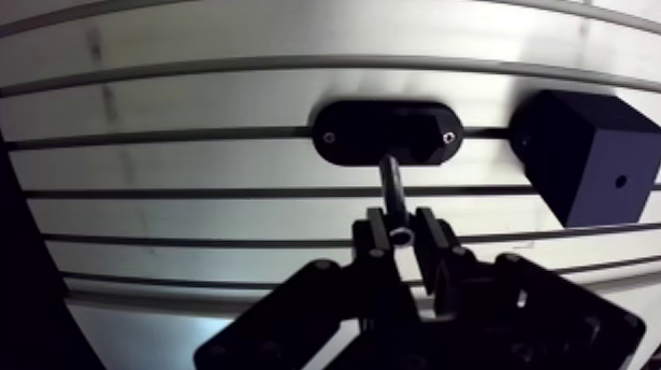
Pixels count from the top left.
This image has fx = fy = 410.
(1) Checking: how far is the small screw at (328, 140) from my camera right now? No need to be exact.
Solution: 0.27 m
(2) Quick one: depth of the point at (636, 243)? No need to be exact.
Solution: 0.35 m
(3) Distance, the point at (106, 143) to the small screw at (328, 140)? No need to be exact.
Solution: 0.17 m
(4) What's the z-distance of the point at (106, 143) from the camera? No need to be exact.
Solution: 0.29 m
